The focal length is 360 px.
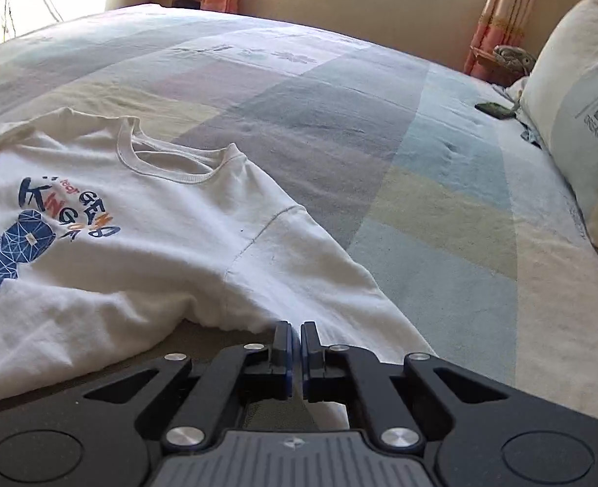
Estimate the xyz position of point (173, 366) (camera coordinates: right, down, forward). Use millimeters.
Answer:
(-30, 29, 80)

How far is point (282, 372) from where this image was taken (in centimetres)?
8.9

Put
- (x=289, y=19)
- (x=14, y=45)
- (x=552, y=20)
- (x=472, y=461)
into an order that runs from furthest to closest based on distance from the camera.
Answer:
(x=289, y=19), (x=552, y=20), (x=14, y=45), (x=472, y=461)

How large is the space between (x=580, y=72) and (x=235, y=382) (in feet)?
2.50

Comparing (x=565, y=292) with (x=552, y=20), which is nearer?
(x=565, y=292)

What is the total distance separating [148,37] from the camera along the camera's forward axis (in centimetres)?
83.0

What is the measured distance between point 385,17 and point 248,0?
976 millimetres

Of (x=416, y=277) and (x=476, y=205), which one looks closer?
(x=416, y=277)

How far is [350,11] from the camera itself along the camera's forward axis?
1991 millimetres

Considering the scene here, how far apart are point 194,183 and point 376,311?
0.704 ft

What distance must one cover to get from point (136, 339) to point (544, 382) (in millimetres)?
312

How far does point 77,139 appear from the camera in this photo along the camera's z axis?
39.4cm

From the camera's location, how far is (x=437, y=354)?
249mm

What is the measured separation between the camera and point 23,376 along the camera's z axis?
6.27 inches

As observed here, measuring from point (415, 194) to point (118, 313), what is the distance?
332 millimetres

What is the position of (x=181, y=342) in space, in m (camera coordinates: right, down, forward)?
(-0.077, 0.065, 0.224)

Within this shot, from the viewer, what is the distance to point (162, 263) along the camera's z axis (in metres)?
0.24

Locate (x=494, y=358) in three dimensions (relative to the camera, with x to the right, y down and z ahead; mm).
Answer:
(156, 91, 251)

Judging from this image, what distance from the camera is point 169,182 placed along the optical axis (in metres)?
0.34

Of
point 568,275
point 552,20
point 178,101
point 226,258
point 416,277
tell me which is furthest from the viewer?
point 552,20

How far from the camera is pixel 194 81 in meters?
0.58

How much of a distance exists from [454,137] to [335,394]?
1.950ft
